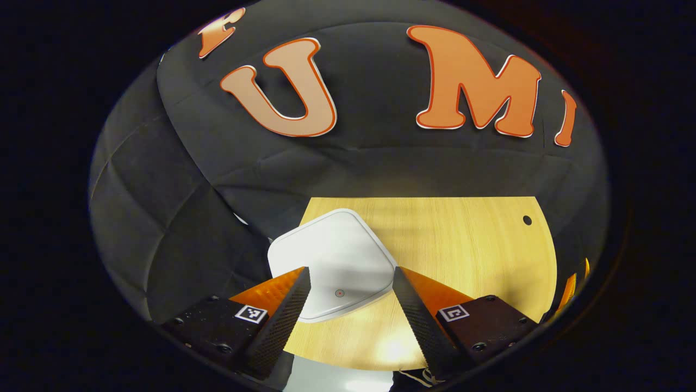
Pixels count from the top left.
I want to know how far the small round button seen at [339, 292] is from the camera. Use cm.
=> Close to 23.3 centimetres.
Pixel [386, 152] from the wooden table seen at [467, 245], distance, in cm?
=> Roughly 47.5 centimetres in a straight line.
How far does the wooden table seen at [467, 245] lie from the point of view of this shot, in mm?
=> I'd say 510 millimetres.
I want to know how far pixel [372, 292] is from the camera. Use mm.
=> Pixel [372, 292] sits about 222 millimetres away.
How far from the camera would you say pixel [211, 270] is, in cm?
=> Maybe 51.7 centimetres.
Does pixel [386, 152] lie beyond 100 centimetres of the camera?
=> no
